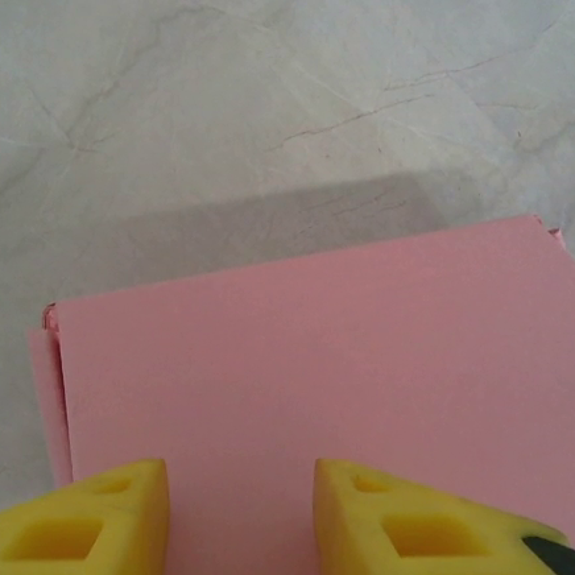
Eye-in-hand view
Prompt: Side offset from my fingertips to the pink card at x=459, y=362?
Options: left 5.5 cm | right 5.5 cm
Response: right 5.5 cm

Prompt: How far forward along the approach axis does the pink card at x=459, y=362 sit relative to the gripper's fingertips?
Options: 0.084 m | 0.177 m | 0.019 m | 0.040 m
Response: 0.040 m

